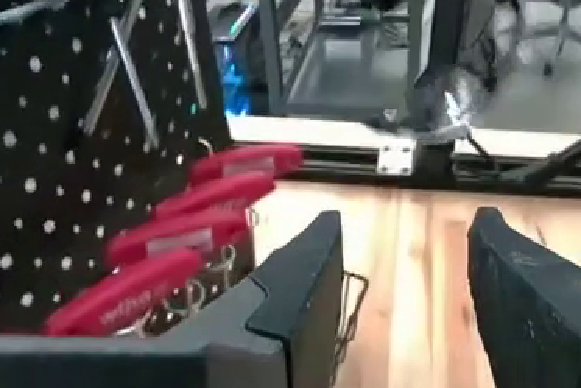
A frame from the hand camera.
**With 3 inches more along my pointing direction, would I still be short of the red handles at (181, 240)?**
Yes

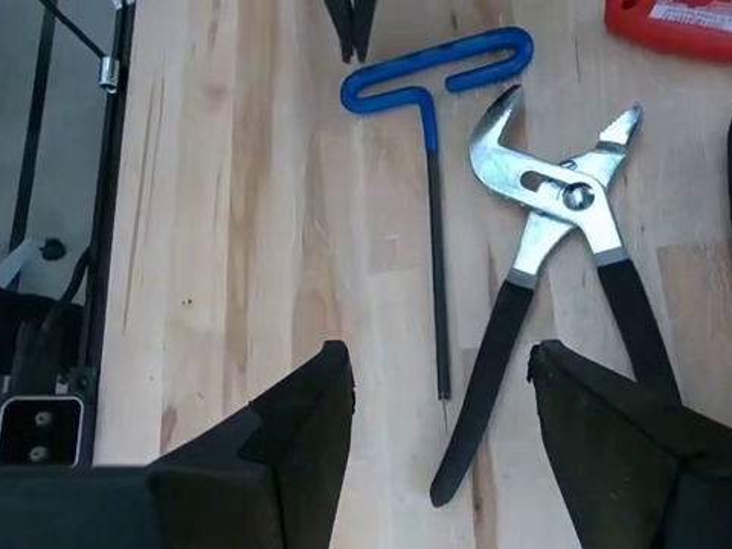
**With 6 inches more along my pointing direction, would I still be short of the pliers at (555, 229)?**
No

